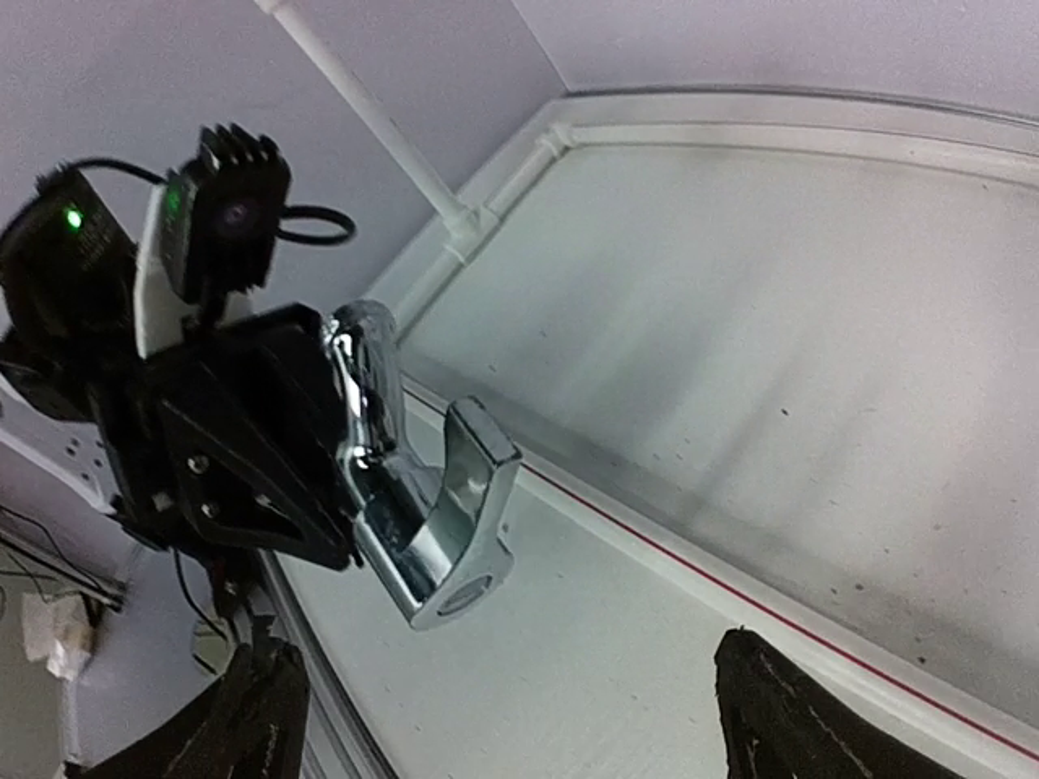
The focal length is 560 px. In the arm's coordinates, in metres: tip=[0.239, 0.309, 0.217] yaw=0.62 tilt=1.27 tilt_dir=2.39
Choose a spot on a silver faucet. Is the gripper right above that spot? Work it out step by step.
Silver faucet: at (427, 523)
Going straight down, the gripper lands at: (744, 736)
Gap right in the image ~ -0.017 m
Gap up in the image ~ 0.032 m
Image right, in the arm's axes = (cos(yaw), sin(yaw)) = (cos(0.62), sin(0.62)) = (0.814, 0.581)
Image up, in the arm's axes = (-sin(yaw), cos(yaw)) = (-0.581, 0.814)
Move = gap right * image right + gap up * image up = -0.017 * (0.814, 0.581) + 0.032 * (-0.581, 0.814) = (-0.032, 0.016) m
New position = tip + move = (0.239, 0.309) + (-0.032, 0.016) = (0.207, 0.325) m
Distance to move = sqrt((-0.032)**2 + 0.016**2) = 0.036 m
Lined up (within 0.02 m)? 0.036 >= 0.02, so no
